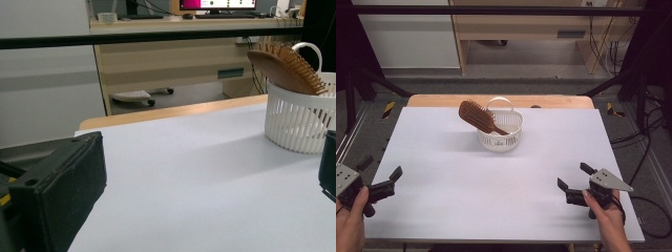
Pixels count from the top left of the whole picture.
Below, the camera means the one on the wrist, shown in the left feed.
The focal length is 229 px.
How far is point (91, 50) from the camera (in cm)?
129.0
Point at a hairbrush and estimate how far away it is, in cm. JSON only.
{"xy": [284, 68], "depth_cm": 30.0}
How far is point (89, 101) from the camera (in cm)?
141.2
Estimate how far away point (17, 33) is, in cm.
114.7
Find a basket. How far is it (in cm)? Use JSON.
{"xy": [313, 115], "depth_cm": 33.0}
